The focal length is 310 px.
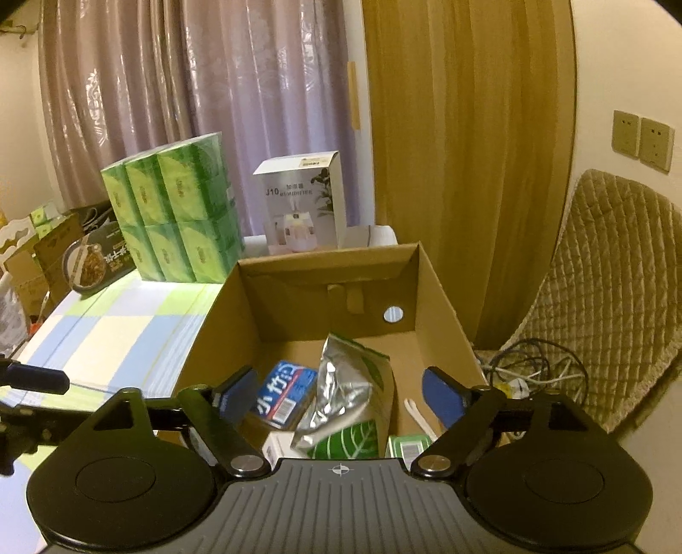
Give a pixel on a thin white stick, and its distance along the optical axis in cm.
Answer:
(418, 416), 30.7 cm

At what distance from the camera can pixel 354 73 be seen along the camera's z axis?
2.566 ft

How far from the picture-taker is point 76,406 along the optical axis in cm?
33.0

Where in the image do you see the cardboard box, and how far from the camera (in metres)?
(443,298), 0.268 metres

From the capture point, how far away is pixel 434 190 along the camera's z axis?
0.645m

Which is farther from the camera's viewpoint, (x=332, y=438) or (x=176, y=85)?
(x=176, y=85)

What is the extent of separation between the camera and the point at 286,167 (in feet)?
1.630

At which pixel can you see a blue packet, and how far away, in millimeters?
(284, 394), 311 millimeters

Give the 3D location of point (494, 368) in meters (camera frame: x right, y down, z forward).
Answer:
(0.359, 0.171, 0.664)

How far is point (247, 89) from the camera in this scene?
3.885 feet

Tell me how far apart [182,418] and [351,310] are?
0.316 m

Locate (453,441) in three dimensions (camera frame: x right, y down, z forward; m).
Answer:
(0.026, 0.033, 0.064)

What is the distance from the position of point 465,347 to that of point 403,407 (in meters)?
0.135

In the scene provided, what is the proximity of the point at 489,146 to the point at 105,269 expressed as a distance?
35.47 inches

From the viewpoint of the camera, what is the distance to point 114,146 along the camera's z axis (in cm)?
125.9

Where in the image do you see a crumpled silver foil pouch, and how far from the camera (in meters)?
[345, 396], 0.274 meters

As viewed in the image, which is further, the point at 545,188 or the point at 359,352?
the point at 545,188

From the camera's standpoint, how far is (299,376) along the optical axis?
1.084 feet

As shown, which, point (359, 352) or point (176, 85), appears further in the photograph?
point (176, 85)

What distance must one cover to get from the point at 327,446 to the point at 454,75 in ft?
2.176

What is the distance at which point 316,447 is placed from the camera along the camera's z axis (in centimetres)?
22.4
